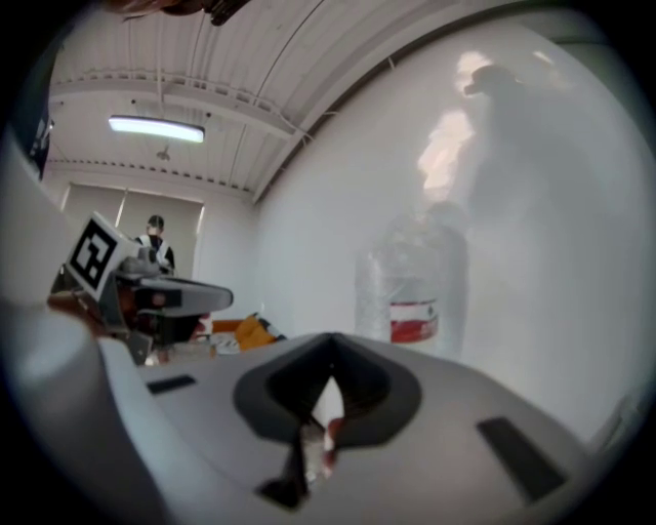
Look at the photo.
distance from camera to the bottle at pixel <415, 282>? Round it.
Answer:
0.3 m
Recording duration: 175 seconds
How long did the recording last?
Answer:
The recording lasted 175 seconds.
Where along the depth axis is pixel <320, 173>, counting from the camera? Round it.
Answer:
1.2 m
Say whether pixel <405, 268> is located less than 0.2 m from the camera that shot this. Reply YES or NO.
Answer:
NO
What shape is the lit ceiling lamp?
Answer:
A long, thin rectangle
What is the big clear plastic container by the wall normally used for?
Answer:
It is normally used for holding water or another liquid.
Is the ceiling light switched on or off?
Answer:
The ceiling light is switched on.
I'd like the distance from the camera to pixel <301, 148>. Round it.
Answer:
1.7 m
